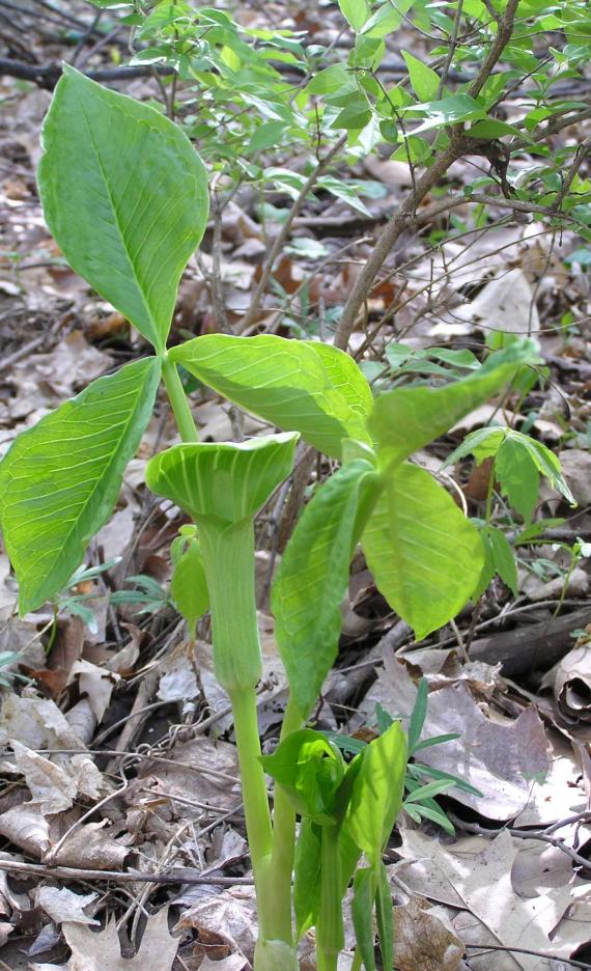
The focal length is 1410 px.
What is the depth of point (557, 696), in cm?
80.7
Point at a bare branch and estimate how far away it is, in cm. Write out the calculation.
Location: (286, 233)
Edges: (241, 329), (342, 136)
Apparent size = √((342 − 241)² + (329 − 136)²) = 218 px
True size ≈ 14.2 cm
Depth = focal length × true size ÷ apparent size = 1410 × 14.2 ÷ 218 = 91.8 cm
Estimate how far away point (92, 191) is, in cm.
52.1
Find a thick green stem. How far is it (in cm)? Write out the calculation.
Location: (242, 694)
Edges: (217, 520), (279, 968)
Apparent size = √((279 − 217)² + (968 − 520)²) = 452 px
True size ≈ 17.3 cm
Depth = focal length × true size ÷ apparent size = 1410 × 17.3 ÷ 452 = 54.0 cm
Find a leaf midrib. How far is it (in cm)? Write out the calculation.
Location: (121, 236)
Edges: (80, 103), (159, 352)
Apparent size = √((159 − 80)² + (352 − 103)²) = 261 px
True size ≈ 9.8 cm
Depth = focal length × true size ÷ apparent size = 1410 × 9.8 ÷ 261 = 52.9 cm
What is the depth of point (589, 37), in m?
0.648
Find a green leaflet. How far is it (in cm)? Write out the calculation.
Location: (121, 199)
Edges: (76, 71), (163, 349)
Apparent size = √((163 − 76)² + (349 − 71)²) = 291 px
True size ≈ 10.8 cm
Depth = focal length × true size ÷ apparent size = 1410 × 10.8 ÷ 291 = 52.3 cm
